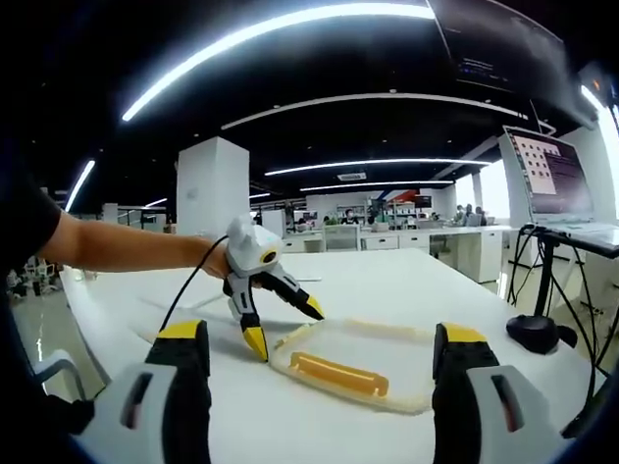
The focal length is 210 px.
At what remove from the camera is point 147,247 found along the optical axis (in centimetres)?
27.1

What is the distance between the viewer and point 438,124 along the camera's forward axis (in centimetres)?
287.8

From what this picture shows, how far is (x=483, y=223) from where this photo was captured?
12.295 feet

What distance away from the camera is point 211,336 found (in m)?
0.290

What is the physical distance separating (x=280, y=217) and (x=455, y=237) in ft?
9.229

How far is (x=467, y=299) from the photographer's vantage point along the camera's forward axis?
0.321m

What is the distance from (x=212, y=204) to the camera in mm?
3090

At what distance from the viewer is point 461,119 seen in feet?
8.334

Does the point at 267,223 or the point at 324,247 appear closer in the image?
the point at 324,247

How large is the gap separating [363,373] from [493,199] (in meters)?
6.059

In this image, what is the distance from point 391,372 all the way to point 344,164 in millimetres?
5114

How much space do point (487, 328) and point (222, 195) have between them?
3550 millimetres

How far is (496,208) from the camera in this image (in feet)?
12.012

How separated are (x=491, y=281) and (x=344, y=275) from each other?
2732mm

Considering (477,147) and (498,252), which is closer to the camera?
(498,252)

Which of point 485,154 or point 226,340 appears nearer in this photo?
point 226,340

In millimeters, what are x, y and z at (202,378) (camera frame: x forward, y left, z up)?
(62, 46, -60)

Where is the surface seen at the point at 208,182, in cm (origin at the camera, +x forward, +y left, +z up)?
(311.8, 169.5, 82.4)

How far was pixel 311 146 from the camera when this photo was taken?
4120 mm

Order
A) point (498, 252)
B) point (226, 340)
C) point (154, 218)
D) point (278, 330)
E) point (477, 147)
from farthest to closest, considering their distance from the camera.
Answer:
point (154, 218) > point (477, 147) > point (498, 252) > point (278, 330) > point (226, 340)

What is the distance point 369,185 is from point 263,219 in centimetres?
333.5

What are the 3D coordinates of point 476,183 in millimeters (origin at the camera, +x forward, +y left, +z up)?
(4475, -4804, 1452)

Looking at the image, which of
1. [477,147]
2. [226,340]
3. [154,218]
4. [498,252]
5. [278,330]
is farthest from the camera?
[154,218]
